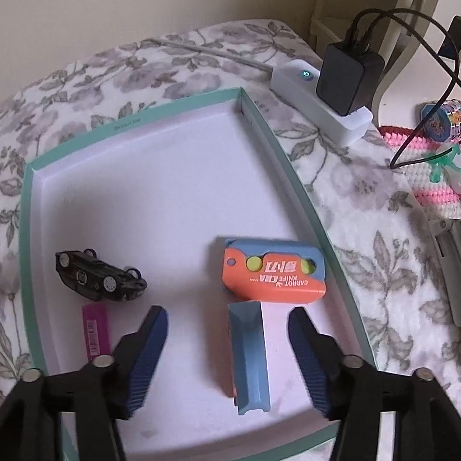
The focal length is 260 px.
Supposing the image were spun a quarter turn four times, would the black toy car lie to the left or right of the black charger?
left
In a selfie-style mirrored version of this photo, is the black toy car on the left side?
no
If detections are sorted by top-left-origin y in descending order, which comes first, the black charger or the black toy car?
the black toy car
